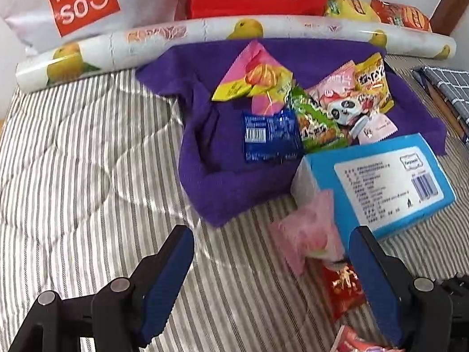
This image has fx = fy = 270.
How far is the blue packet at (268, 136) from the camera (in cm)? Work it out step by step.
Real span ≈ 5.5 cm
Endpoints: (243, 139), (299, 134)
Apparent span = √((299 - 243)² + (139 - 134)²) = 56 px
Distance from the camera = focal length × real span / apparent span = 270 × 5.5 / 56 = 26.5 cm
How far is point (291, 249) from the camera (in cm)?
23.6
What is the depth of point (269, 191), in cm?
25.0
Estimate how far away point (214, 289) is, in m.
0.207
